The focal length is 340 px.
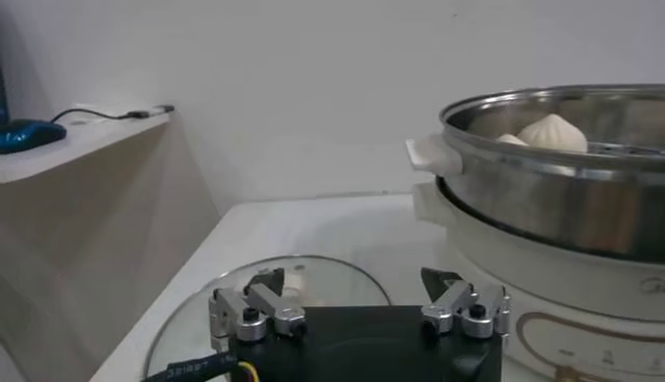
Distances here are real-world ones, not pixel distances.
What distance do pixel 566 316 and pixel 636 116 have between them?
0.283 metres

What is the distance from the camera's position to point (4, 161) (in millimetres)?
418

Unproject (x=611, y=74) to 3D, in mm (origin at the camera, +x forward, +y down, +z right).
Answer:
(583, -207, 476)

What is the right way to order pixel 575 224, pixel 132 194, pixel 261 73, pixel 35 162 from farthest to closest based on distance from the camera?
pixel 132 194 → pixel 261 73 → pixel 35 162 → pixel 575 224

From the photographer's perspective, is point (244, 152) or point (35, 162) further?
point (244, 152)

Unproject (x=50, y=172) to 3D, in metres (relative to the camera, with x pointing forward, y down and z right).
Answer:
(0.752, -0.048, -0.636)

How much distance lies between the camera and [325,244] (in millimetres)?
562

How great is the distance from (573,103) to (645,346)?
0.958 ft

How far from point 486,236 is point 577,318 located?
0.090 metres

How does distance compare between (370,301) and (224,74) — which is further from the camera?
(224,74)

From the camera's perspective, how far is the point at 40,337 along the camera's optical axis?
3.161ft

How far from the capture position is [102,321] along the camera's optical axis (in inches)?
36.28

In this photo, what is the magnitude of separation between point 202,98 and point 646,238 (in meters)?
0.685

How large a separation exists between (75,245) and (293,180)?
579 millimetres

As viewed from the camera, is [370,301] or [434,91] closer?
[370,301]

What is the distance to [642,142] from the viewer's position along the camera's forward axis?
0.398 m

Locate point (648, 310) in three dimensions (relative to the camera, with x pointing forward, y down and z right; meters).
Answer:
(0.242, 0.083, 0.224)

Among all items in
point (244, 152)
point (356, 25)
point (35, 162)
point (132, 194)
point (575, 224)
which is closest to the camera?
point (575, 224)

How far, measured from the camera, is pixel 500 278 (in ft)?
1.007

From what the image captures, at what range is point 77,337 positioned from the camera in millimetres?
954

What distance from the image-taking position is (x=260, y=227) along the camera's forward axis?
25.07 inches

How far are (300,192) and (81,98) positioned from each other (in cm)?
48.8

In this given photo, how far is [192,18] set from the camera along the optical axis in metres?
0.614
